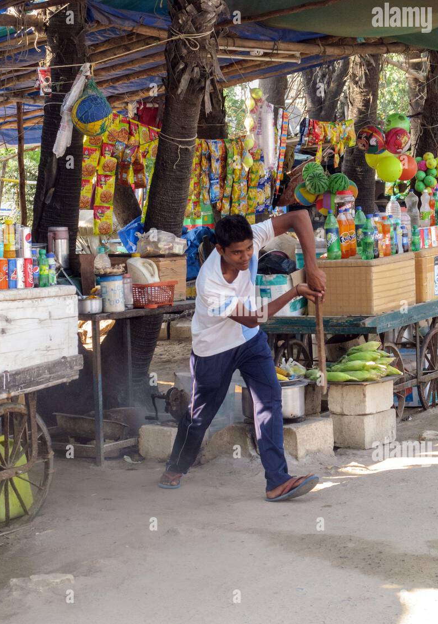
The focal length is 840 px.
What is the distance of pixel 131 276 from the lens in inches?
242

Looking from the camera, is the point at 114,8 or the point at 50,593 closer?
the point at 50,593

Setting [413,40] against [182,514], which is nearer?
[182,514]

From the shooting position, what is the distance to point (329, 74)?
503 inches

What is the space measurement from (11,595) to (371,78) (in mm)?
8306

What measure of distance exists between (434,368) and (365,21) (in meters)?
3.18

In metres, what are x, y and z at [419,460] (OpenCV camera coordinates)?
(1.39, 1.02, 5.75)

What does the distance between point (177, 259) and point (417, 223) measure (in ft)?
8.31

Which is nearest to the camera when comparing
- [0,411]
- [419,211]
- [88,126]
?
[0,411]

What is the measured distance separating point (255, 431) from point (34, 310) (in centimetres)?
206

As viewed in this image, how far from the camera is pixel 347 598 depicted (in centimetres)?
353

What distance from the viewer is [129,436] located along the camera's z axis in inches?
250

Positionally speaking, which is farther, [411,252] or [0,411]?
[411,252]

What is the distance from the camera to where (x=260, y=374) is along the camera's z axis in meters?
4.99

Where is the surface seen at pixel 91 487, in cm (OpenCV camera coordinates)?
(-83, 114, 543)

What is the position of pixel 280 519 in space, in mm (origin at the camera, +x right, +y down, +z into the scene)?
(342, 1157, 4657)

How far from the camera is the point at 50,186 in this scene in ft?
21.9

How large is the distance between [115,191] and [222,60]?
1.96 metres

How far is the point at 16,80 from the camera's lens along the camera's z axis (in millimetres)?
9917

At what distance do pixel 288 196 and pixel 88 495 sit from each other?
18.1 ft

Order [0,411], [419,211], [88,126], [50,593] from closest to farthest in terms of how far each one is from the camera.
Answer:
[50,593], [0,411], [88,126], [419,211]

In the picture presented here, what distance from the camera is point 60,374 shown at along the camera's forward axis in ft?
15.1

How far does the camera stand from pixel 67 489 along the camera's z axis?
537 centimetres
